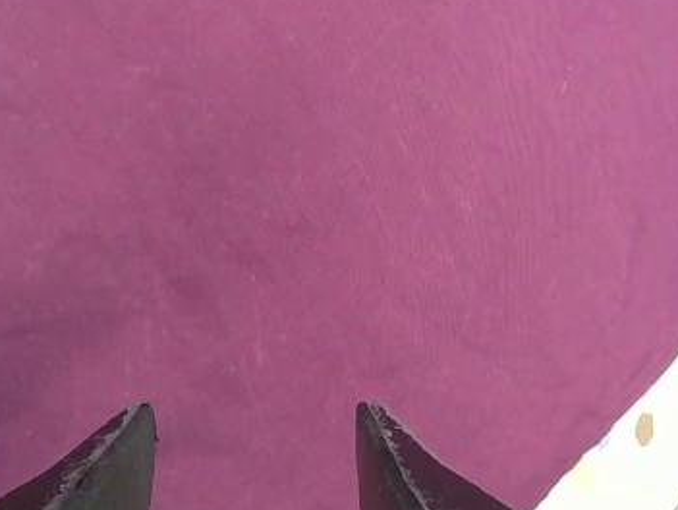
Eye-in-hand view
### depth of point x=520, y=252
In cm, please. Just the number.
29.5

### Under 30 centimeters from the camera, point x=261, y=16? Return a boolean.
true

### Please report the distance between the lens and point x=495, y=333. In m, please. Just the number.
0.291

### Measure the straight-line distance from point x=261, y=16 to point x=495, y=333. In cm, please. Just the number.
14.4

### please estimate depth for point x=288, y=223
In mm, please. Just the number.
249

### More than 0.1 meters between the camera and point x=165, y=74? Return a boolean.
true

